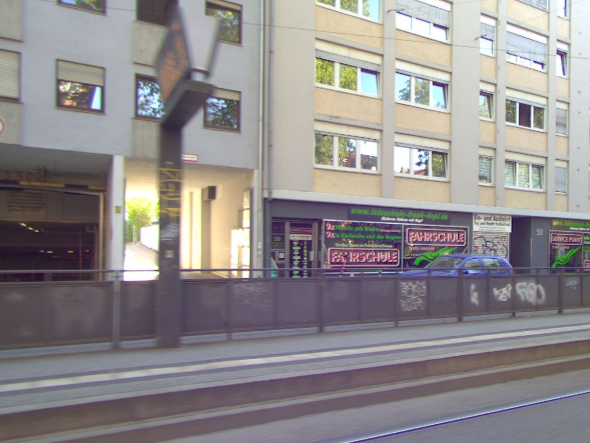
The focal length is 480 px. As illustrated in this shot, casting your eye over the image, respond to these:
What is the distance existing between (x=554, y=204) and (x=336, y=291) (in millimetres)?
19495

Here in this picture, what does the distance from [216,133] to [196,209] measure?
6.78 metres

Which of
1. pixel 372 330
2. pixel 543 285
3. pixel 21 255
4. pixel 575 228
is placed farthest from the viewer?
pixel 21 255

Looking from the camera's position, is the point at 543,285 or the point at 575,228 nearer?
the point at 543,285

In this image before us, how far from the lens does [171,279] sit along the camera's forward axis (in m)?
6.36

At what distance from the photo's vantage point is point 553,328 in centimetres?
688

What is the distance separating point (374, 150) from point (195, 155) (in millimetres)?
6777

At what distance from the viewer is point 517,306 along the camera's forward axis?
915 centimetres

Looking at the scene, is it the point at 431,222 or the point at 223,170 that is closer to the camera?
the point at 223,170

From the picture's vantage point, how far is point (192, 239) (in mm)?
22990

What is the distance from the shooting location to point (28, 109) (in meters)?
14.2

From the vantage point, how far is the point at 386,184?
18.5 m

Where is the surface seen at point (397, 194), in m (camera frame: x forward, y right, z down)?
(18.83, 4.08, -1.03)

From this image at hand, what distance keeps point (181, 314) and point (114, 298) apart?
32.4 inches

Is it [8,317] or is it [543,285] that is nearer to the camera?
[8,317]

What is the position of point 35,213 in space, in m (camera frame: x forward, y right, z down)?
(24.72, -12.15, -0.31)

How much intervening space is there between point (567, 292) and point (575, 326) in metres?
3.04

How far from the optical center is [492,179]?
2090cm

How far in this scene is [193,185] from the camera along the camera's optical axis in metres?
22.6

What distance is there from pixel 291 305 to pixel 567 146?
2147cm

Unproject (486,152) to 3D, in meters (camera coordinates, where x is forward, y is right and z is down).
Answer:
(20.88, 8.56, -3.00)

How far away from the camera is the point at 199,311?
6.72 m

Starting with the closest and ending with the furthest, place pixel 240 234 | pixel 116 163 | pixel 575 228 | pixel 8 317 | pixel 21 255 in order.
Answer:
pixel 8 317, pixel 116 163, pixel 240 234, pixel 575 228, pixel 21 255
